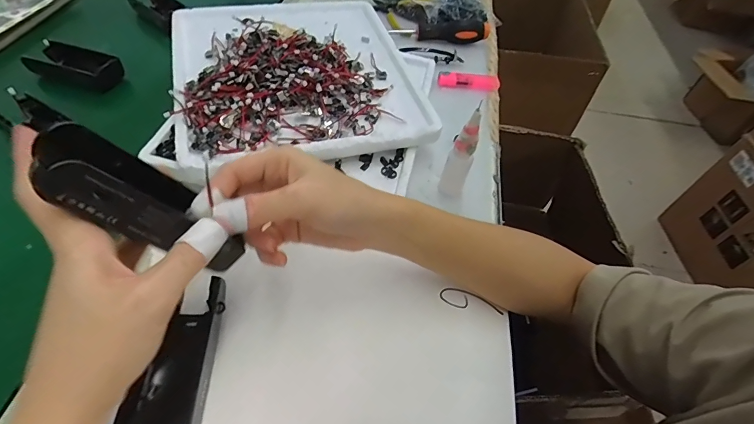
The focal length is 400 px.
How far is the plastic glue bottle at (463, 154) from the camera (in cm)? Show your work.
Endpoints: (482, 99), (447, 195)
True size ≈ 9.7 cm
Apparent size = √((482 − 447)² + (195 − 99)²) = 102 px
Distance from the camera = focal length × true size ÷ apparent size = 400 × 9.7 ÷ 102 = 38.0 cm
